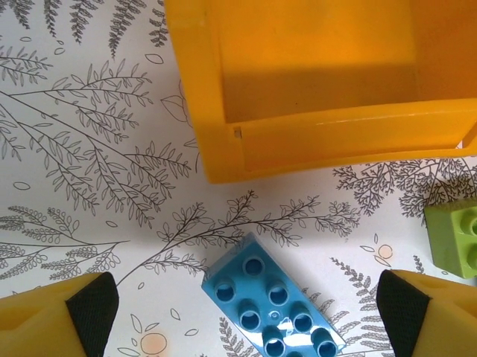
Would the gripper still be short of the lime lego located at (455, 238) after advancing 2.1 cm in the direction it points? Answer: yes
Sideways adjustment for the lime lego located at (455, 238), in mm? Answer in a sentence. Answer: The left/right displacement of the lime lego located at (455, 238) relative to the tool tip is 96 mm right.
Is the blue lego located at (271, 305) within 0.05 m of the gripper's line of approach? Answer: yes
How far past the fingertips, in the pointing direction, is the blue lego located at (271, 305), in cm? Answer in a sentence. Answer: Along where the gripper points, the separation between its tips and the blue lego located at (271, 305) is 2.0 cm.
